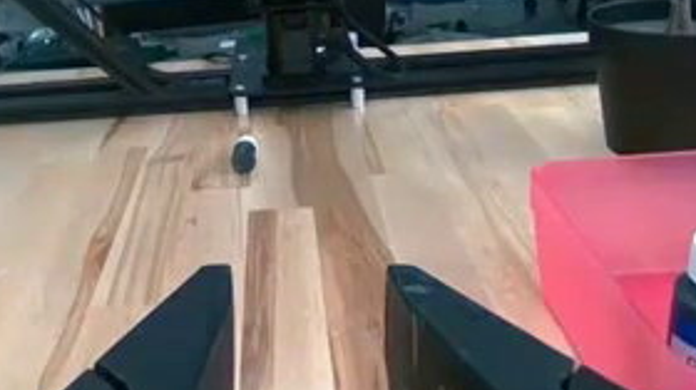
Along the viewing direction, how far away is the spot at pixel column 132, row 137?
70.7 cm.
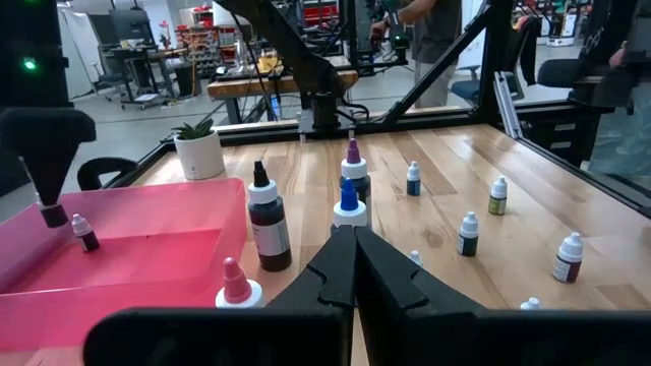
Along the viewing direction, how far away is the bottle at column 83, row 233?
40.0 cm.
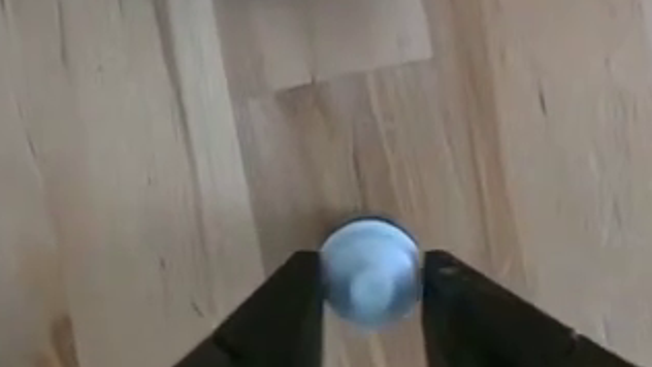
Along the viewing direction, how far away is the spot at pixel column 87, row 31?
14.7 cm.
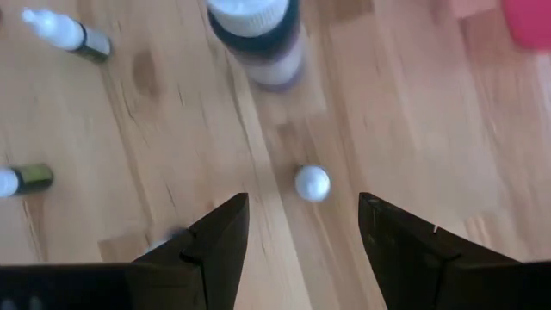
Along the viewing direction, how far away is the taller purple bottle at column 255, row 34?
9.5 cm.
